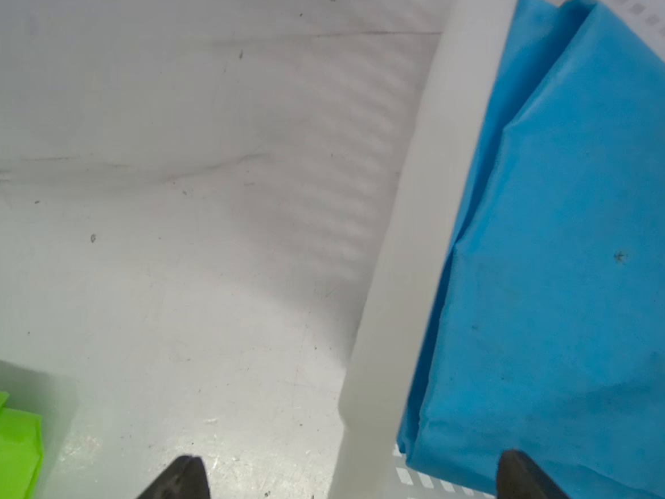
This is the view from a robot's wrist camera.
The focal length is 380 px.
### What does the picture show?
A folded blue sheet of fabric or plastic lies in a white slotted container on a scuffed white surface, with a bright green object at the lower left and dark gripper tips at the bottom edge.

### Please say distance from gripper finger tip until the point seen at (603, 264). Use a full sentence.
The gap between the jaw tips and the point seen at (603, 264) is about 18.1 centimeters.

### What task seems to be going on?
Possibly handling the folded blue material

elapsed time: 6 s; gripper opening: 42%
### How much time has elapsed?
The elapsed time is 6 s.

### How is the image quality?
Fairly clear but slightly soft, with soft shadows

